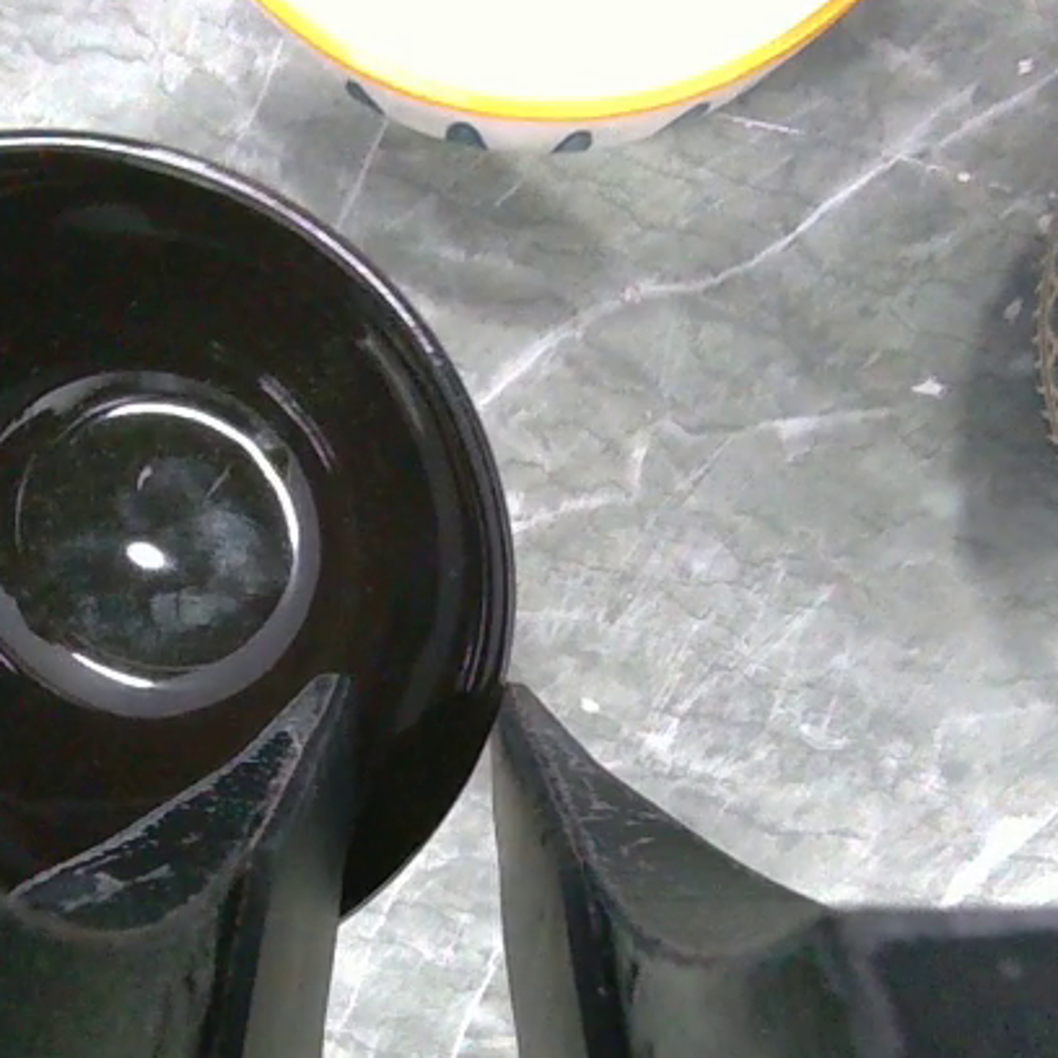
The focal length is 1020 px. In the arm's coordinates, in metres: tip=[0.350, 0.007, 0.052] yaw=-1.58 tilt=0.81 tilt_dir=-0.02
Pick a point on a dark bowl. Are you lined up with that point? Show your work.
Dark bowl: at (71, 522)
Going straight down, the gripper lands at: (438, 708)
Error right in the picture: about -0.061 m
Error up in the picture: about 0.027 m
Picture right, in the arm's axes = (cos(yaw), sin(yaw)) = (cos(-1.58), sin(-1.58)) = (-0.009, -1.000)
Picture up, in the arm's axes = (-sin(yaw), cos(yaw)) = (1.000, -0.009)
Move = error right * picture right + error up * picture up = -0.061 * (-0.009, -1.000) + 0.027 * (1.000, -0.009) = (0.028, 0.061) m
Goal = tip + move = (0.350, 0.007) + (0.028, 0.061) = (0.378, 0.068) m
Distance to move = sqrt(0.028^2 + 0.061^2) = 0.067 m
Lined up (within 0.02 m)? 0.067 >= 0.02, so no
